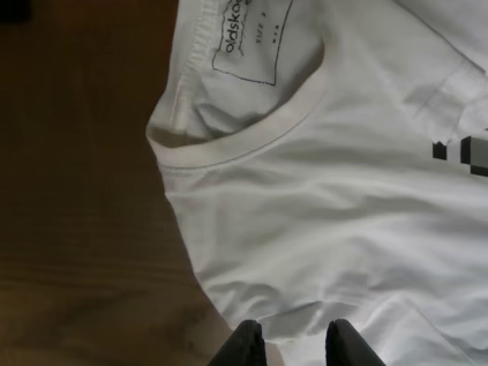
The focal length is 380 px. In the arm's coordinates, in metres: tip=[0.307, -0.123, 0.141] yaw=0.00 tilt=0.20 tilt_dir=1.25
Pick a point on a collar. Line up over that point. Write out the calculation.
Collar: at (241, 143)
Going straight down, the gripper lands at: (279, 200)
Error right in the picture ≈ -0.022 m
Error up in the picture ≈ 0.035 m
Picture right, in the arm's axes = (cos(yaw), sin(yaw)) = (cos(0.00), sin(0.00)) = (1.000, 0.000)
Picture up, in the arm's axes = (-sin(yaw), cos(yaw)) = (0.000, 1.000)
Move = error right × picture right + error up × picture up = -0.022 × (1.000, 0.000) + 0.035 × (0.000, 1.000) = (-0.022, 0.035) m
Goal = tip + move = (0.307, -0.123) + (-0.022, 0.035) = (0.285, -0.088) m
Length of the move = √((-0.022)² + 0.035²) = 0.041 m
Lined up before moving (within 0.02 m)? 0.041 ≥ 0.02, so no
